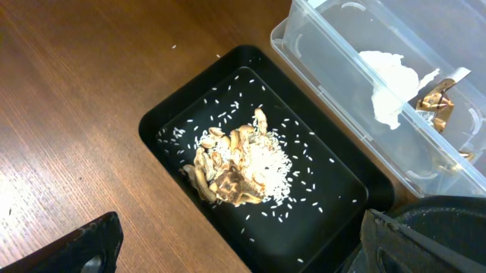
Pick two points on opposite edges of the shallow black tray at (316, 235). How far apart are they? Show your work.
Real size ≈ 28.7 cm
Edge pixels: (193, 80), (346, 256)
Size in the image = √((346 − 193)² + (256 − 80)²) = 233 px
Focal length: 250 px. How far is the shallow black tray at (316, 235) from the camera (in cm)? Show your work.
Distance = focal length × real size ÷ size in the image = 250 × 28.7 ÷ 233 = 30.8 cm
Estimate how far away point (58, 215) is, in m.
0.293
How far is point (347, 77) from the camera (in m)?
0.296
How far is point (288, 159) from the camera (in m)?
0.327
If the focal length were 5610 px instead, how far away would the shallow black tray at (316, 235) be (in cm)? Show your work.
Distance = focal length × real size ÷ size in the image = 5610 × 28.7 ÷ 233 = 691.0 cm
